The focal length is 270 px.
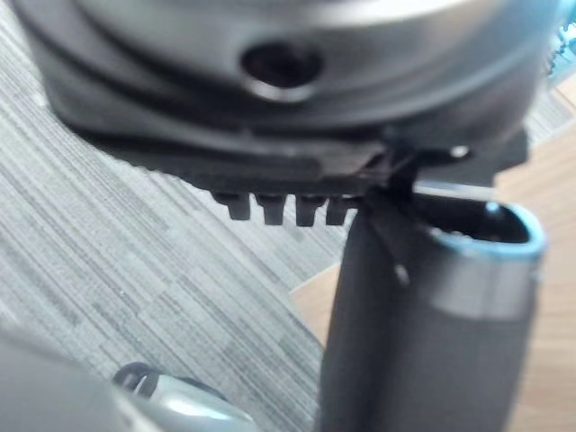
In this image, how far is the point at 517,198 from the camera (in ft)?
0.603

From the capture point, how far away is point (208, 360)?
0.495 meters

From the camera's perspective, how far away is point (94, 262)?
1.572 ft

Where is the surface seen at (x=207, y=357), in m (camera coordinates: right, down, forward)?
(-0.171, 0.233, 0.496)

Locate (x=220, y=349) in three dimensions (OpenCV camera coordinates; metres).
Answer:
(-0.150, 0.224, 0.509)

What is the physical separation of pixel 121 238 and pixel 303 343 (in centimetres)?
41.9

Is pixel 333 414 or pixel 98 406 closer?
pixel 333 414

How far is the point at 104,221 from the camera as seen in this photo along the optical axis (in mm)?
508

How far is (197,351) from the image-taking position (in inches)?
19.42

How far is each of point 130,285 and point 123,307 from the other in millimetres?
38

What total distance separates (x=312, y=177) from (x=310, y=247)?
23.70 inches

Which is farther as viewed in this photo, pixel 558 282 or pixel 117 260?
pixel 117 260

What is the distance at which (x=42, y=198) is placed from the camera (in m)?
0.481

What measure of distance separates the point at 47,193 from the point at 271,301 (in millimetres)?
466

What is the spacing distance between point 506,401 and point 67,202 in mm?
653

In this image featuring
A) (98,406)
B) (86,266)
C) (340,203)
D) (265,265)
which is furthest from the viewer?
(265,265)

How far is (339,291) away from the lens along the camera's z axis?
0.069 meters

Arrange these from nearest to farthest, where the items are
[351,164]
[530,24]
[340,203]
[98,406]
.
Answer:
1. [530,24]
2. [351,164]
3. [340,203]
4. [98,406]

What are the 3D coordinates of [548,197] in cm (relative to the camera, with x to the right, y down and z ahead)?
(15.9, -2.2, 17.0)

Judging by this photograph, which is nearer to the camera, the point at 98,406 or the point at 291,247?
the point at 98,406

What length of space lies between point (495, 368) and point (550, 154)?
7.08 inches

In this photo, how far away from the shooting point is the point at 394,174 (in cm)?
6.0

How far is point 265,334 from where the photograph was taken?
0.549m
